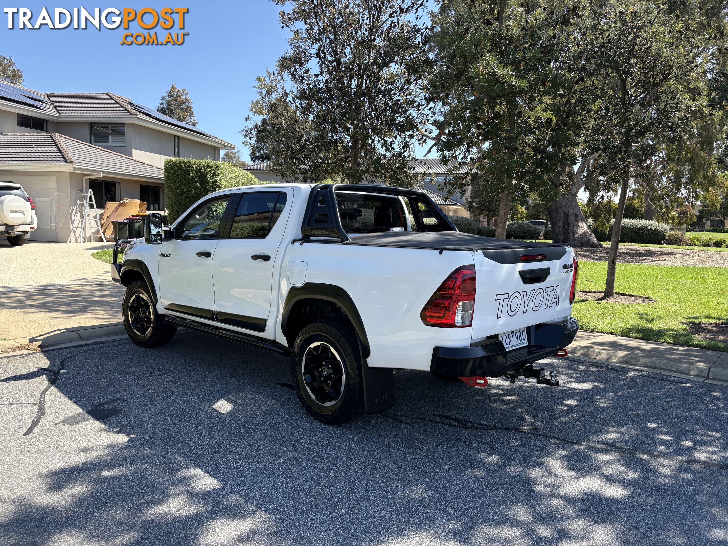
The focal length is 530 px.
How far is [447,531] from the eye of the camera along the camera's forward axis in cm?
291

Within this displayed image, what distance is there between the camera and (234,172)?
19.5m

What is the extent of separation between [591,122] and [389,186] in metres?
5.77

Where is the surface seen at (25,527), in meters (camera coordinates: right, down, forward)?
(-1.84, 1.38, 2.86)

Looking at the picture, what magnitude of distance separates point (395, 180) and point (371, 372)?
8152 millimetres

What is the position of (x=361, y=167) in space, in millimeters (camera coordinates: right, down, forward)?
(-63, -2302, 11484)

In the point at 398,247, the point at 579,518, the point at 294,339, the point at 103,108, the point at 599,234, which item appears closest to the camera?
the point at 579,518

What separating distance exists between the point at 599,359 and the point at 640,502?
3.52m

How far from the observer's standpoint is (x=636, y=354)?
6.43 metres

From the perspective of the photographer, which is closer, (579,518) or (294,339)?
(579,518)

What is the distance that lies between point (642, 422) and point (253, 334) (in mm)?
3553

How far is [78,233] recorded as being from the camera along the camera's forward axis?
19844 millimetres

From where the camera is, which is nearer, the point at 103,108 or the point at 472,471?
the point at 472,471

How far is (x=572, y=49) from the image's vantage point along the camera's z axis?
29.3 ft

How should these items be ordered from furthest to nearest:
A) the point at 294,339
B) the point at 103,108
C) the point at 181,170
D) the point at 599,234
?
the point at 599,234, the point at 103,108, the point at 181,170, the point at 294,339

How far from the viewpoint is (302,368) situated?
4453 mm

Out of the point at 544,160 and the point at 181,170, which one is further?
the point at 181,170

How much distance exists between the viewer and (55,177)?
1967 cm

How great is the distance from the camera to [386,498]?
324 cm

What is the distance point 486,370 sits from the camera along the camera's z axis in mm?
3689

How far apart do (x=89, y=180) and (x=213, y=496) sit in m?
21.5

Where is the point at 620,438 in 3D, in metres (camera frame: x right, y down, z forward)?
(2.04, 1.32, 4.20)

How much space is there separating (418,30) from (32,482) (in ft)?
32.5
